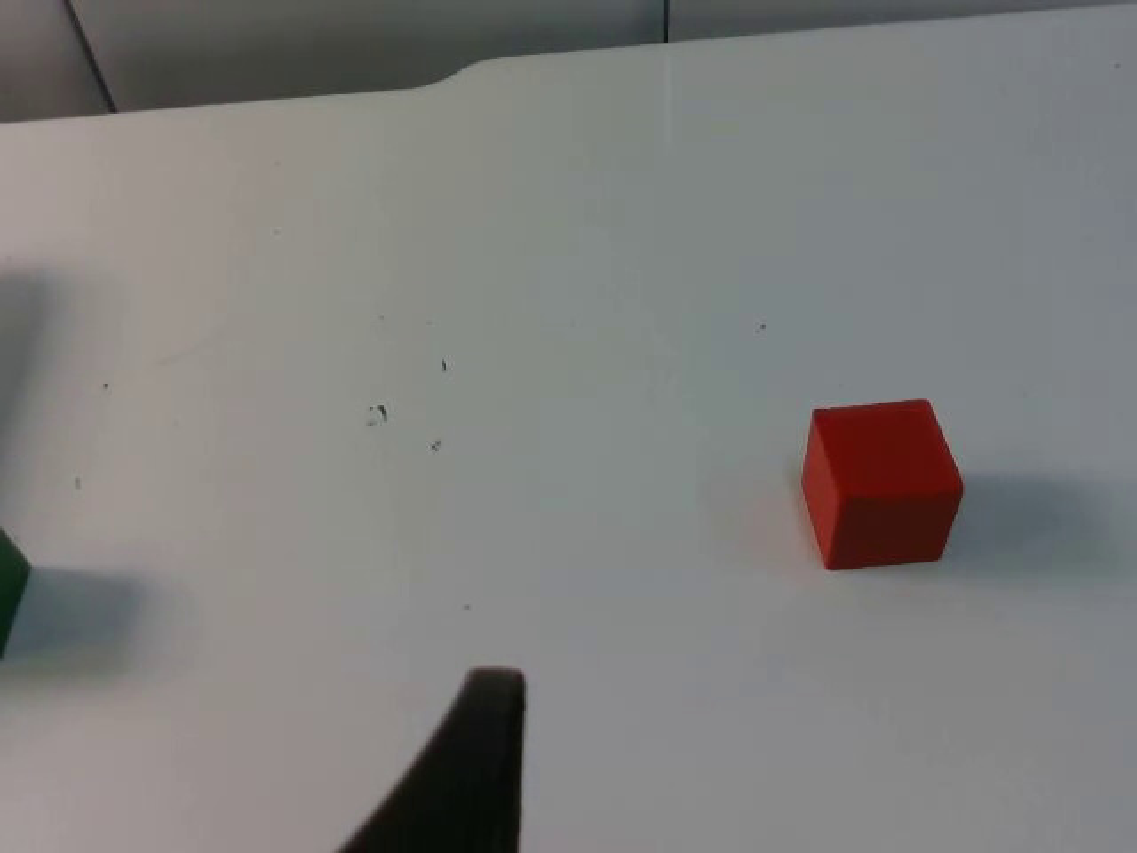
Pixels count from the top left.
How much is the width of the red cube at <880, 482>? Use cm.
The red cube at <880, 482>: about 6.9 centimetres.
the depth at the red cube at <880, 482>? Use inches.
17.0 inches from the camera.
